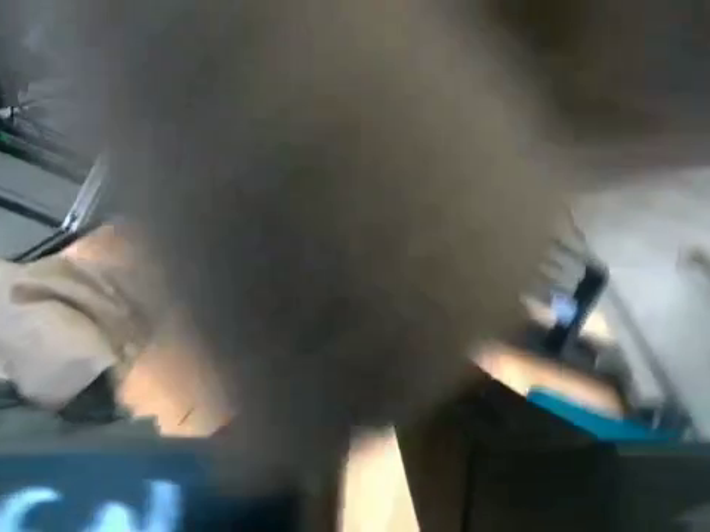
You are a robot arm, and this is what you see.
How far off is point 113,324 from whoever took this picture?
41.1 cm
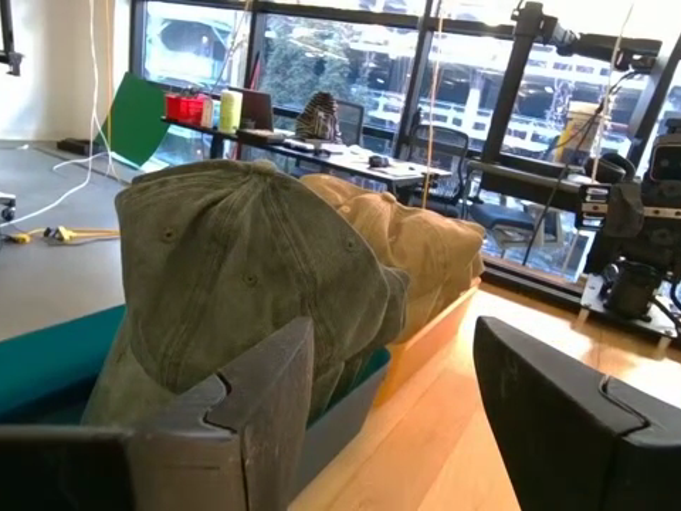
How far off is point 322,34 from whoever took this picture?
373.1 cm
